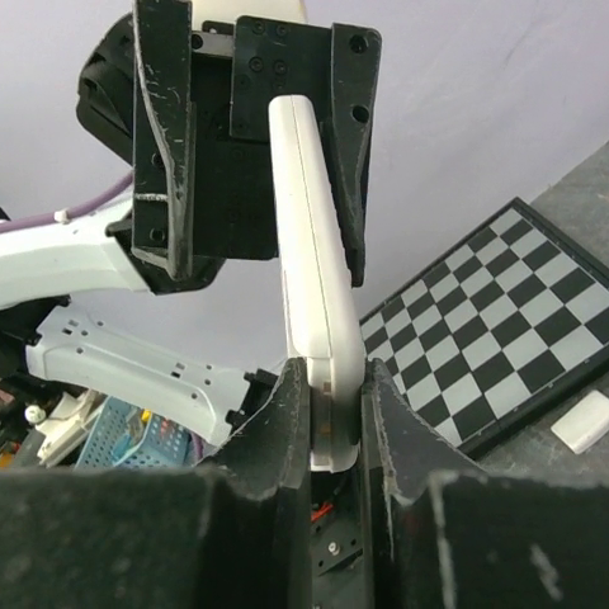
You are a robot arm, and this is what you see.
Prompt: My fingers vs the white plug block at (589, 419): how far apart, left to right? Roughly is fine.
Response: 19 cm right to line up with the white plug block at (589, 419).

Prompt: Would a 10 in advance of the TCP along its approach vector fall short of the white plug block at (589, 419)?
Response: no

